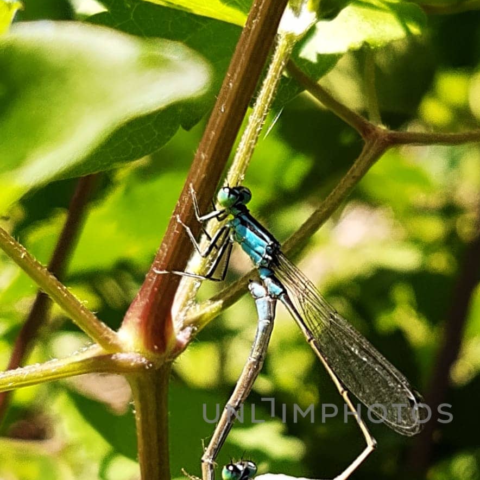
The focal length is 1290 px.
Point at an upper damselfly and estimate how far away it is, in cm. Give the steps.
Pixel: (311, 322)
Edges: (191, 189), (373, 447)
Size in pixels = √((373 - 191)² + (447 - 189)²) = 316 px
Physical size ≈ 2.5 cm
Depth = focal length × physical size / size in pixels = 1290 × 2.5 / 316 = 10.2 cm
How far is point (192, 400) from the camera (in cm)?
9.4
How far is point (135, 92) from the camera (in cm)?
5.3
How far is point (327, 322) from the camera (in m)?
0.104
